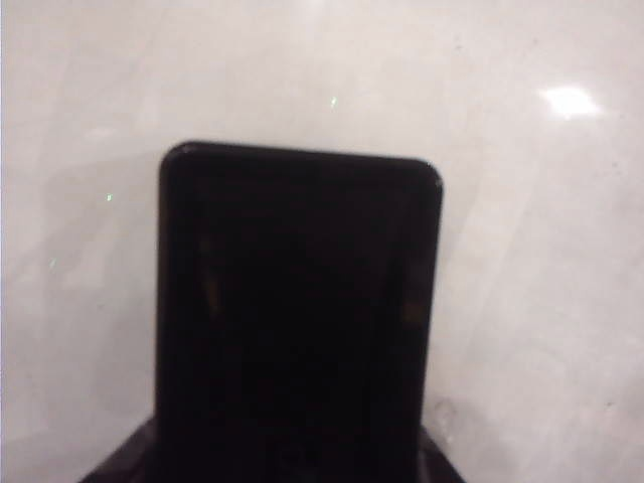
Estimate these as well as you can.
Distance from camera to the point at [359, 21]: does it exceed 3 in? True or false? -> true
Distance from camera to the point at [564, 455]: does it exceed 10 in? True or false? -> false
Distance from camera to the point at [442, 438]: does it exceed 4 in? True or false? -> true
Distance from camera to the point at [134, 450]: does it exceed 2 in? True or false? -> true
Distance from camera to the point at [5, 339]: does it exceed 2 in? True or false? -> true
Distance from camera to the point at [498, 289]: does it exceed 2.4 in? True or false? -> true
